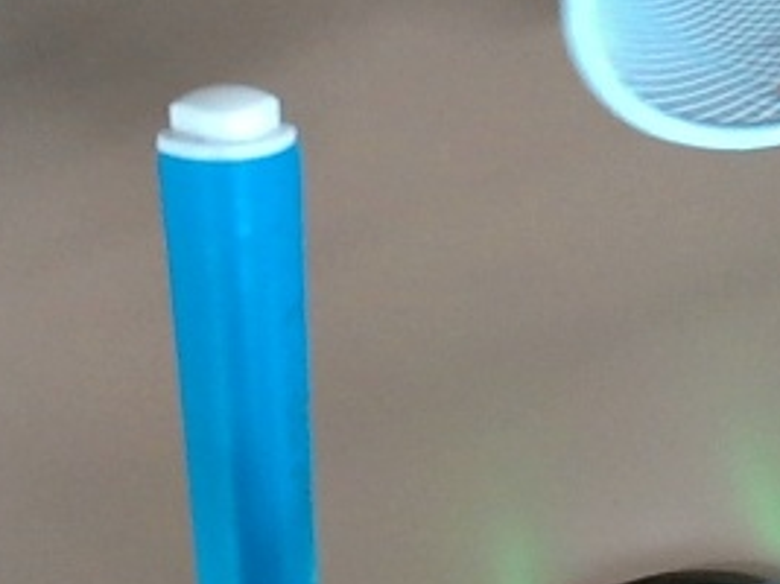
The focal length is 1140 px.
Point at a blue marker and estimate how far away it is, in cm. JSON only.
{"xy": [226, 150], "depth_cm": 11.2}
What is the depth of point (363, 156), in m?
0.359
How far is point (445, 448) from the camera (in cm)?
48.7
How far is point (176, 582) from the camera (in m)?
0.562
